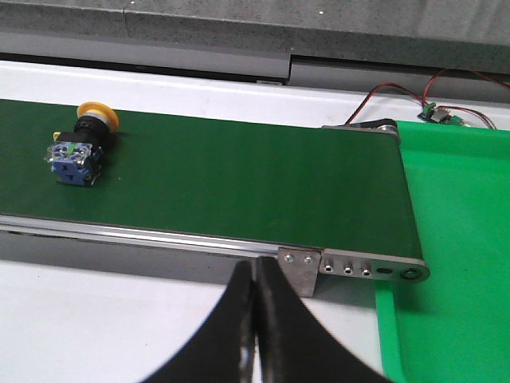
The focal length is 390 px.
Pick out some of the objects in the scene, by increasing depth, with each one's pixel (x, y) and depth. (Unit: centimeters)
- blue black mechanical device: [75, 156]; 30.5 cm
- bright green mat: [453, 326]; 31.4 cm
- dark green metal-framed platform: [341, 196]; 32.4 cm

